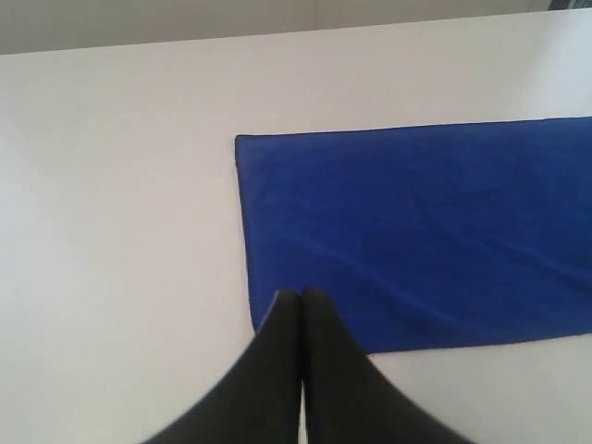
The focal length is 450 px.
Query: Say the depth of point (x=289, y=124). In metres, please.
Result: The camera sees point (x=289, y=124) at a depth of 0.593 metres.
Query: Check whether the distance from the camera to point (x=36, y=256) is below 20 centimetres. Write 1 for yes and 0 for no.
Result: 0
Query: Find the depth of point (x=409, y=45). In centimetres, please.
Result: Along the camera's viewing axis, point (x=409, y=45) is 73.3 centimetres out.
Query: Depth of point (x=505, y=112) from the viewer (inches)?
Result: The depth of point (x=505, y=112) is 24.1 inches.
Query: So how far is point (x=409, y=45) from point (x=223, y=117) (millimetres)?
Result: The 3D distance between point (x=409, y=45) and point (x=223, y=117) comes to 337 millimetres.
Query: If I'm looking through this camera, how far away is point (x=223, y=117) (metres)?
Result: The camera is separated from point (x=223, y=117) by 0.602 metres.
